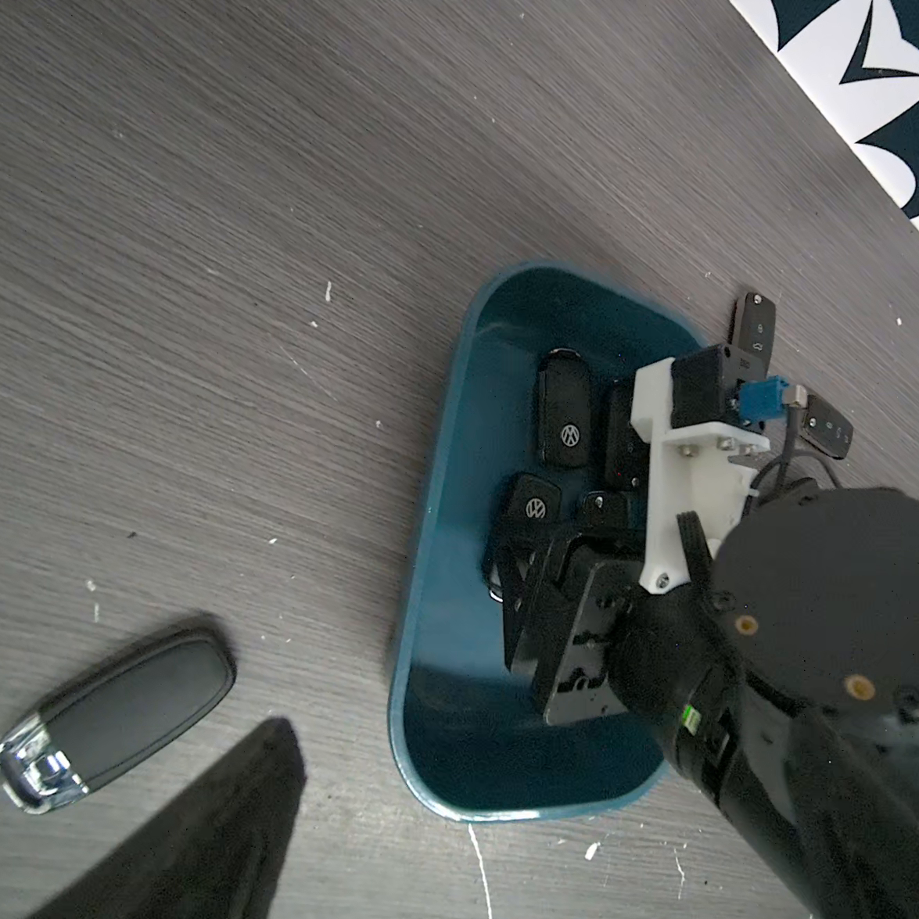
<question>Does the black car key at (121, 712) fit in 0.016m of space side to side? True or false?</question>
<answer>false</answer>
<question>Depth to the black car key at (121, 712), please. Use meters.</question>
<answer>It's roughly 0.211m from the lens.</answer>
